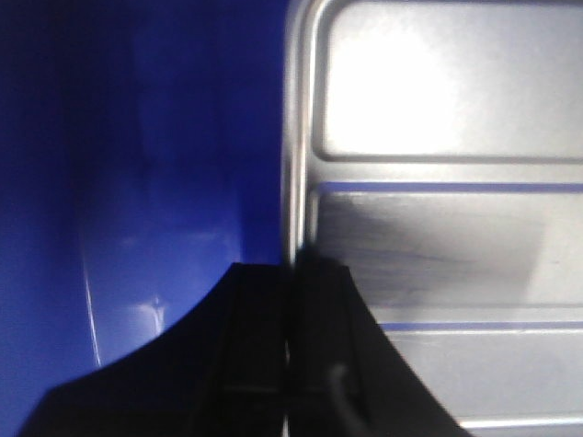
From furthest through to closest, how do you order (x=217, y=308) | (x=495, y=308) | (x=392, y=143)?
1. (x=495, y=308)
2. (x=392, y=143)
3. (x=217, y=308)

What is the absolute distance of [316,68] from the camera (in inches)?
4.04

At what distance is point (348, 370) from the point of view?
76 mm

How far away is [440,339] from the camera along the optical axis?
139 mm

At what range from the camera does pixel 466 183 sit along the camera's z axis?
117 mm

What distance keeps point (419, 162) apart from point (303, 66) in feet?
0.124

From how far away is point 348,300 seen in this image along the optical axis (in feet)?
0.322

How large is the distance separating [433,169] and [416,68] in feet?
0.084

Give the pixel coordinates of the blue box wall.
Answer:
(162, 182)

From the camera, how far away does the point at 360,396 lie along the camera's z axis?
0.070 metres

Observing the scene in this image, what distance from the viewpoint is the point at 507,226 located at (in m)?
0.125

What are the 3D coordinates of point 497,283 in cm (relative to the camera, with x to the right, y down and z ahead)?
(5.9, 1.8, 13.3)

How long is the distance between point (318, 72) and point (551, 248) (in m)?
0.082

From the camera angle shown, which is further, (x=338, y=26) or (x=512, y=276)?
(x=512, y=276)

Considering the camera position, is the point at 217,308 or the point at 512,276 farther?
the point at 512,276

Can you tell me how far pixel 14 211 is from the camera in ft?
0.455

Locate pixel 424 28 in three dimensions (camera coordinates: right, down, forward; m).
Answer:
(0.030, -0.043, 0.101)

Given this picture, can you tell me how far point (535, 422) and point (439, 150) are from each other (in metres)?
0.098
